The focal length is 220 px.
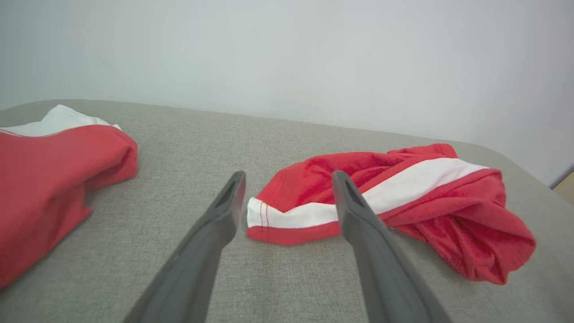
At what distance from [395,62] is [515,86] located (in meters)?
0.44

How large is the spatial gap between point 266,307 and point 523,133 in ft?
3.58

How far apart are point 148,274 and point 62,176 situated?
3.76 inches

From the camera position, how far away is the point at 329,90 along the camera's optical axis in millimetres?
564

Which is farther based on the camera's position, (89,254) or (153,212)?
(153,212)

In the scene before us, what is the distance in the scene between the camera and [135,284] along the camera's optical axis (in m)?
0.15

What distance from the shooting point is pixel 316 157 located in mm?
227

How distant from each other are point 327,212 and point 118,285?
0.529 feet

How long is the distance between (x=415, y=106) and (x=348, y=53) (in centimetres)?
27.3

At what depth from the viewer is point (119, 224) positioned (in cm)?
18.0

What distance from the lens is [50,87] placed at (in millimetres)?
469

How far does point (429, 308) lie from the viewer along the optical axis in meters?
0.05

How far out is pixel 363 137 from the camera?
0.39 m

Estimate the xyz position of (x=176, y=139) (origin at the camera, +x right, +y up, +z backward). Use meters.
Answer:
(-0.143, 0.020, -0.288)

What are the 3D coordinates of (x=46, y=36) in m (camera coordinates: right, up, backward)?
(-0.482, 0.239, -0.413)

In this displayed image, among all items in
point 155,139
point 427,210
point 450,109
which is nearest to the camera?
point 427,210

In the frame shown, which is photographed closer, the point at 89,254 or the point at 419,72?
the point at 89,254

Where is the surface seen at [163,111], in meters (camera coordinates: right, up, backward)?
(-0.197, 0.070, -0.353)

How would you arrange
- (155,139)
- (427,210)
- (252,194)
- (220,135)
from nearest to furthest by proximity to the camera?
(427,210) < (252,194) < (155,139) < (220,135)

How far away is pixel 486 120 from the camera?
2.286ft

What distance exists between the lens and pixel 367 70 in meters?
0.55

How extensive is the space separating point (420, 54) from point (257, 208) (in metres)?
0.59

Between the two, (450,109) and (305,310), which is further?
(450,109)
